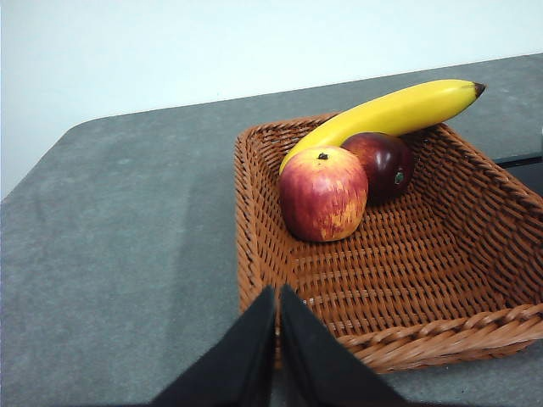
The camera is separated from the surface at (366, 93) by 63.6 centimeters.
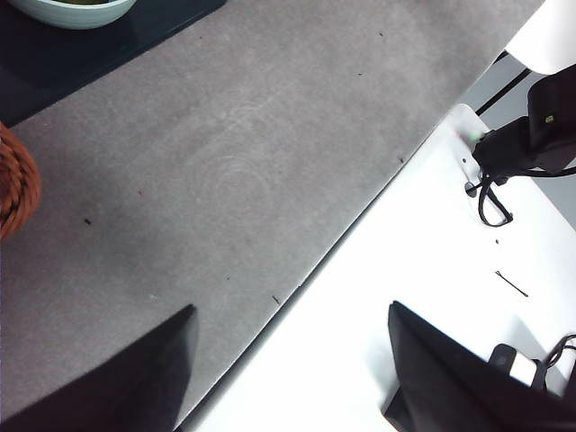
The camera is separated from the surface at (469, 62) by 55.4 centimeters.
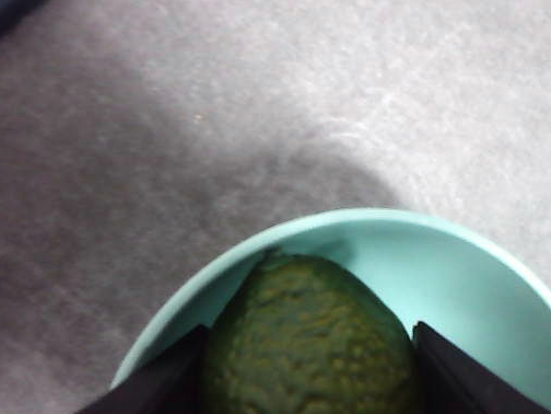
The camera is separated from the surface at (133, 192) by 15.9 centimeters.
